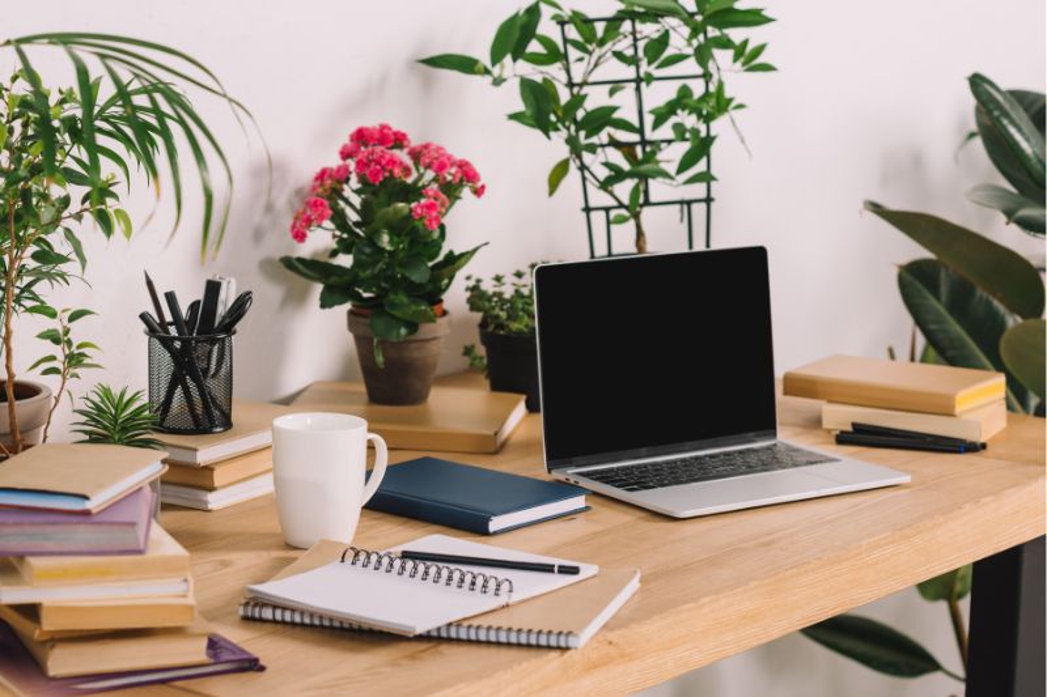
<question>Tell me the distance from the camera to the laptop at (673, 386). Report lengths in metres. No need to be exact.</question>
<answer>about 1.9 meters</answer>
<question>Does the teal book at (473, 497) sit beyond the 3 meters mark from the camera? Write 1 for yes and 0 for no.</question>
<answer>0</answer>
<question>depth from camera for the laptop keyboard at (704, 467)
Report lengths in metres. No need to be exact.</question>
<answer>about 1.9 meters</answer>
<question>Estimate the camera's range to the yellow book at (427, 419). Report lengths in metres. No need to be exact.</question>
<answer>about 2.0 meters</answer>
